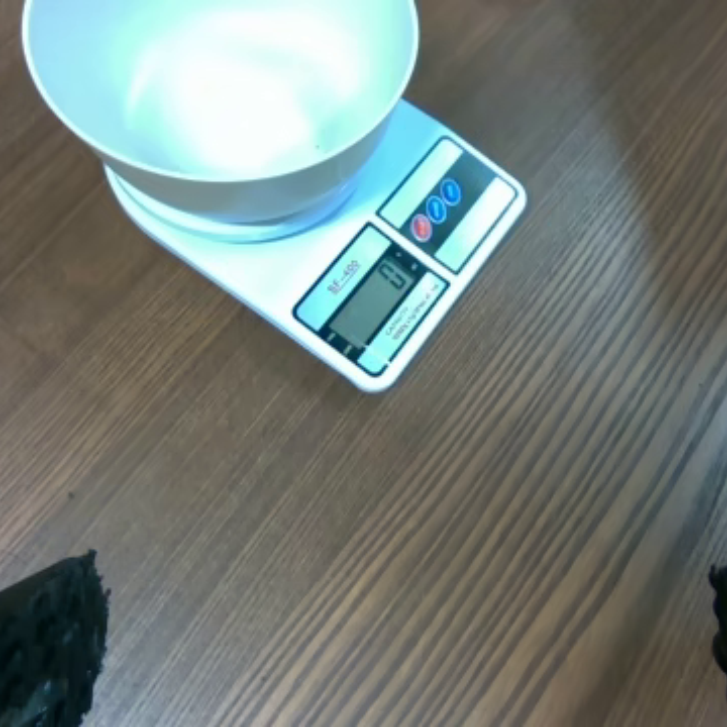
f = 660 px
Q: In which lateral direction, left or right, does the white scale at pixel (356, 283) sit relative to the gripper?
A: left
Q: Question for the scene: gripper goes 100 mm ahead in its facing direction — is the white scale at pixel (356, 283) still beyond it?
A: yes
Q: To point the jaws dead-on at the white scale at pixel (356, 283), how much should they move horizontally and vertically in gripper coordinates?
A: left 34 mm and down 39 mm
